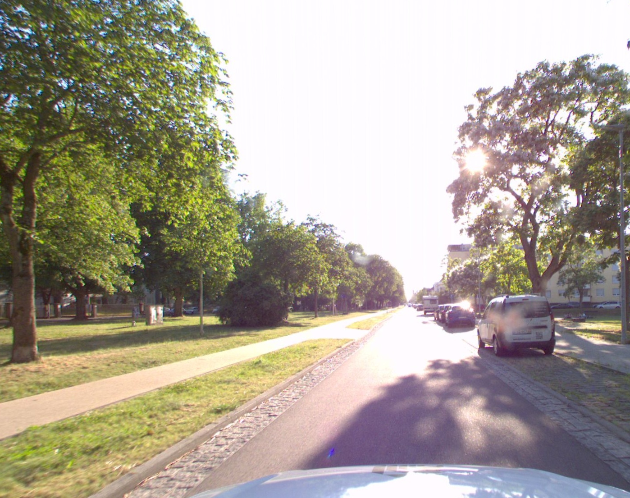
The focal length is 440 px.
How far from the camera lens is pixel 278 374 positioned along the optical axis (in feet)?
31.6

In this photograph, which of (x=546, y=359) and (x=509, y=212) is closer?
(x=546, y=359)

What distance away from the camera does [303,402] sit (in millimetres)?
6966

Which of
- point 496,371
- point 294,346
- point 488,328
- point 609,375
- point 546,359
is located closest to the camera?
point 609,375

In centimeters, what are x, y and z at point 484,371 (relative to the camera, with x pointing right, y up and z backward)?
(382, -272, -914)

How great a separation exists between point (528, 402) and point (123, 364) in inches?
367

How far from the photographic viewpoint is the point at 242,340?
59.1ft

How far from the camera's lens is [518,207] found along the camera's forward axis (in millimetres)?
30254

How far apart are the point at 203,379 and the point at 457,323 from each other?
68.6 ft

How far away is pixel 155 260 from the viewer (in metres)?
46.8

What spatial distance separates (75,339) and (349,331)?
13149 mm

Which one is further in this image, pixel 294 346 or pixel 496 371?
pixel 294 346

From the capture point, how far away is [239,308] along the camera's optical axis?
26.9m

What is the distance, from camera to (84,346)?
15.7 m

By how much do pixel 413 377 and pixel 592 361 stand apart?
4.76 m

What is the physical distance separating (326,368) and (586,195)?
50.9 feet

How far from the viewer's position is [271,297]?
2696 centimetres

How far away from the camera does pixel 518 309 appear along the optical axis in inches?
451

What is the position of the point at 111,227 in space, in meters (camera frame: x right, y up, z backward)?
(-5.55, 0.50, -13.93)

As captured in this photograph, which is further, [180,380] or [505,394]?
[180,380]

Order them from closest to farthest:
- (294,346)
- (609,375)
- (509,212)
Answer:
(609,375)
(294,346)
(509,212)

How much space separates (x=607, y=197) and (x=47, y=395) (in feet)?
58.5

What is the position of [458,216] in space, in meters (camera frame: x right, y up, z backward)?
(10.91, 2.46, -31.87)
